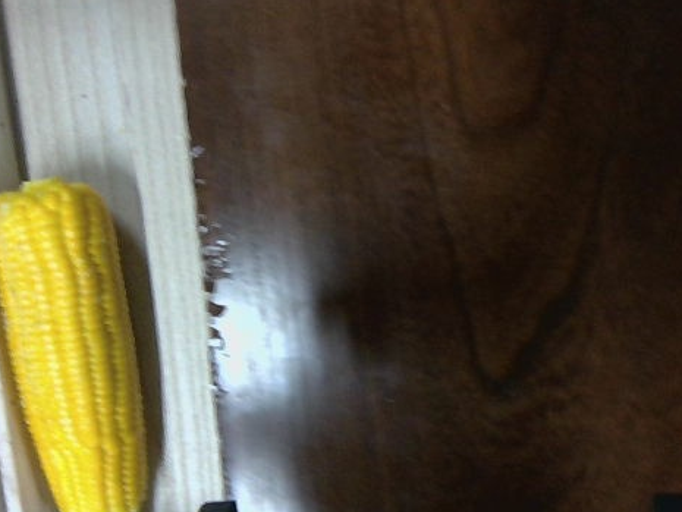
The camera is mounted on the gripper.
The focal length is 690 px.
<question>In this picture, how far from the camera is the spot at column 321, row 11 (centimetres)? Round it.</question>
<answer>19 cm.</answer>
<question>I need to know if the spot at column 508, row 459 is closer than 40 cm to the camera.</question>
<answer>Yes.</answer>
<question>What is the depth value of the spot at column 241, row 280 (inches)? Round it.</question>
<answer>It's roughly 8 in from the lens.</answer>
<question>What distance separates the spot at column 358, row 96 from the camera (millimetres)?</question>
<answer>Maybe 191 mm.</answer>
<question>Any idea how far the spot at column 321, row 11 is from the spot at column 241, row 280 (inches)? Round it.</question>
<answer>It comes to 3 in.</answer>
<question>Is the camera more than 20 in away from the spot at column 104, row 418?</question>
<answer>No.</answer>
